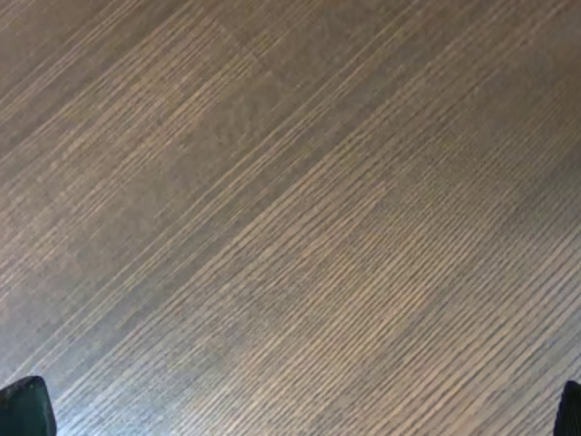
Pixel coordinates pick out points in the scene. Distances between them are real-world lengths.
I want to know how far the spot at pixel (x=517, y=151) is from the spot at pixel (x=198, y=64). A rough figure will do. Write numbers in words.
Seventeen centimetres.

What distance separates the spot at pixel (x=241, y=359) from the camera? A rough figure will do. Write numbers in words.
Twenty-six centimetres.

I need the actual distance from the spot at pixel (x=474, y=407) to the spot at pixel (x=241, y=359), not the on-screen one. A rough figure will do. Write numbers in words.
Eleven centimetres.

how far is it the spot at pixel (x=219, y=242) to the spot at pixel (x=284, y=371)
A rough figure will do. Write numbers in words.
Seven centimetres.

